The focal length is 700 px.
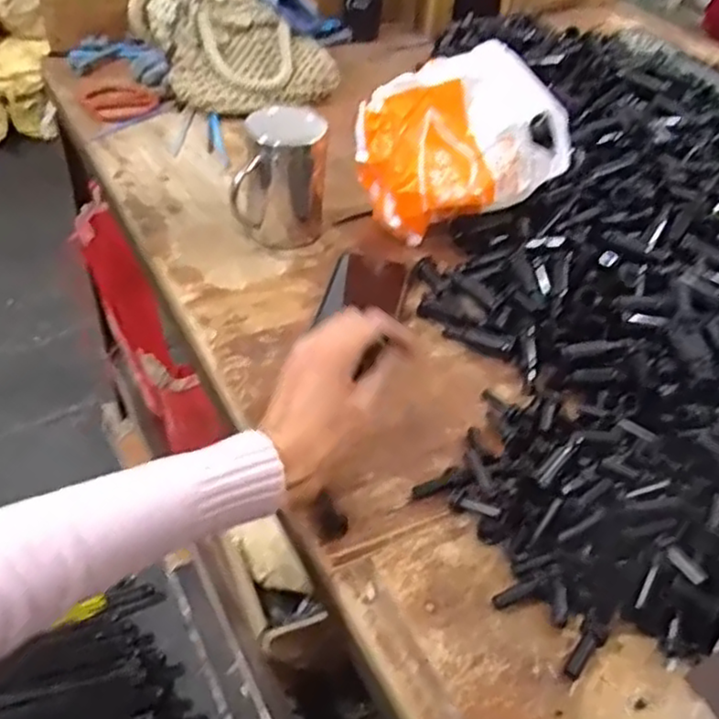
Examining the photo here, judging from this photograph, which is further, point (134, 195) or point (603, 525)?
point (134, 195)

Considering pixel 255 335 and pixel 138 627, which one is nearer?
pixel 255 335

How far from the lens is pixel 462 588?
0.46m

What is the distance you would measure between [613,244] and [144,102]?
2.014ft

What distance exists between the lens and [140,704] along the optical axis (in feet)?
3.23

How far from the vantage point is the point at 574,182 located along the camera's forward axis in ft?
2.46

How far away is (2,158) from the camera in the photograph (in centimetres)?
196.1

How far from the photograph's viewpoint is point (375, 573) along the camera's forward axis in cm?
46.6

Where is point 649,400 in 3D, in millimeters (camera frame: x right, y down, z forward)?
(235, 33, 563)

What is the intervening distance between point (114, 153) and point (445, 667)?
67.4cm

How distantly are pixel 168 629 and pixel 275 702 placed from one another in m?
0.31

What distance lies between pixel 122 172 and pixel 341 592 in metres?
0.55

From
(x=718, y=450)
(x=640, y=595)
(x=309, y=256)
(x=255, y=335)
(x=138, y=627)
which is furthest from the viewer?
(x=138, y=627)

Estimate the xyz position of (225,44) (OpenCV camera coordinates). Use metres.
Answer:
(-0.182, -0.429, 0.946)

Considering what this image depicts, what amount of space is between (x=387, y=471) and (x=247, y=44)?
2.271 feet

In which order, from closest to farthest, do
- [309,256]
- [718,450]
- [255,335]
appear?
[718,450]
[255,335]
[309,256]

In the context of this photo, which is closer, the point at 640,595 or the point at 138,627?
the point at 640,595

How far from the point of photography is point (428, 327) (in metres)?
0.65

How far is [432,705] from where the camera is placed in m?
0.41

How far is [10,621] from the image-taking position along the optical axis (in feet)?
1.12

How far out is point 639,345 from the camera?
1.909 feet

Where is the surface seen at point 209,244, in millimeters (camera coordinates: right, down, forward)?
(-151, -115, 699)

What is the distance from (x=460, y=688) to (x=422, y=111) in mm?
493
